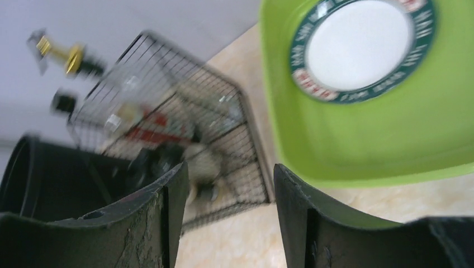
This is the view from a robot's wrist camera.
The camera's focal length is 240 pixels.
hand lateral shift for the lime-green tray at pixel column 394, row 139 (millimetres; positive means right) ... 211
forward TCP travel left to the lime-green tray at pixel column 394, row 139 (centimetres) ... 12
